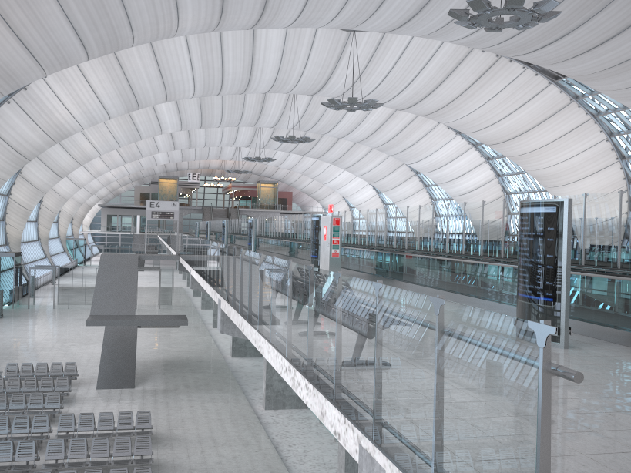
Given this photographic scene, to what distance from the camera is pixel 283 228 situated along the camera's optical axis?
130 feet

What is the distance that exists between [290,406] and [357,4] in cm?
1852

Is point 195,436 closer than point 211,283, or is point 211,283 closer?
point 211,283

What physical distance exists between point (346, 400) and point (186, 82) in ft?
144

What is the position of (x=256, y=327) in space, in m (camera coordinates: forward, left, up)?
(9.40, 0.82, -1.24)

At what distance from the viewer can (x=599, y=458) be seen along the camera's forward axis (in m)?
4.34

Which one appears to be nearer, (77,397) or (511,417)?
(511,417)

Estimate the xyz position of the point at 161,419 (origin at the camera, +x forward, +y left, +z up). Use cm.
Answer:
(2252, 507, -602)

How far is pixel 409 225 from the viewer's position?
68.0ft

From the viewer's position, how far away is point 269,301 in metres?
8.45

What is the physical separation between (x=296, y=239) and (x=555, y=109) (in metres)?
25.4

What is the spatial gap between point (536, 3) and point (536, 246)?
17.3m

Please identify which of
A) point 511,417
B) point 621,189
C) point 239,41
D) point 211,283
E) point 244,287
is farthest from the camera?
point 621,189

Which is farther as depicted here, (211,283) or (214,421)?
(214,421)

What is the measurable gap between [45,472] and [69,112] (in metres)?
33.7

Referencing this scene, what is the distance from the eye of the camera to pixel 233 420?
22684 millimetres

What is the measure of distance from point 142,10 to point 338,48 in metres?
19.5

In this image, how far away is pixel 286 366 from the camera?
7.42m

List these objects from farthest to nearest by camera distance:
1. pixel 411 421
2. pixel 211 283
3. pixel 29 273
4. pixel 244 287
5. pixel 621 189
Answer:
1. pixel 621 189
2. pixel 29 273
3. pixel 211 283
4. pixel 244 287
5. pixel 411 421

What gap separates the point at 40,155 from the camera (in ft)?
197

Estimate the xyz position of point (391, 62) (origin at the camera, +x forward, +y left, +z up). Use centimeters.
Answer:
(4706, -521, 1200)

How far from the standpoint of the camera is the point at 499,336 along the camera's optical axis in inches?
116

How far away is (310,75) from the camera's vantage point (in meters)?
48.3
